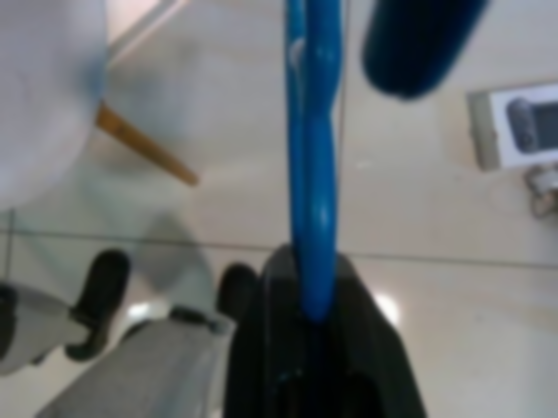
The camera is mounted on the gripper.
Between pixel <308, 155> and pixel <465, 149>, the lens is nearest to pixel <308, 155>.
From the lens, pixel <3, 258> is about 66.7cm away.
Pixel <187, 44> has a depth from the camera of 65.2cm.
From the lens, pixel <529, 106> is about 60.0cm away.
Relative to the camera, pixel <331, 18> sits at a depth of 6.5cm.
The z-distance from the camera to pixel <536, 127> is 60.4cm.
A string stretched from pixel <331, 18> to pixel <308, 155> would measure 2.3cm.
